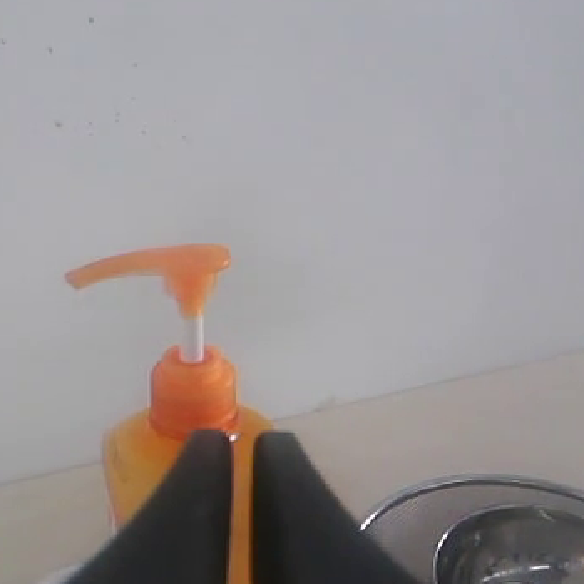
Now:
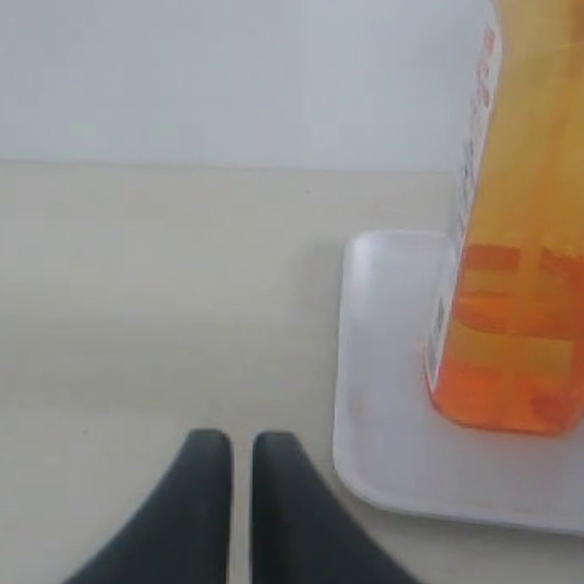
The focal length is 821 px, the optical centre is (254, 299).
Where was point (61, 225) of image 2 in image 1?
out of view
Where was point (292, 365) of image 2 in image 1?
out of view
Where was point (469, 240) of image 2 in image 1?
out of view
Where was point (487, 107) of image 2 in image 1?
hidden
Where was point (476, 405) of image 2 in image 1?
out of view
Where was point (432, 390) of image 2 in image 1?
out of view
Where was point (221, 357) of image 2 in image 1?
out of view
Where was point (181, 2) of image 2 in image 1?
out of view
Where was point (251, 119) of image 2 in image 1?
out of view
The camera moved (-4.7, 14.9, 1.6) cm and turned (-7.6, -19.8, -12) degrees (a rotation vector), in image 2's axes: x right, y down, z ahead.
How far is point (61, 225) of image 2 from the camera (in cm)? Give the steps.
In image 1: out of view, so can't triangulate
Estimated depth ≈ 59.4 cm
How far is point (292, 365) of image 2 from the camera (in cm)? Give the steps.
In image 1: out of view, so can't triangulate
Estimated depth ≈ 45.5 cm
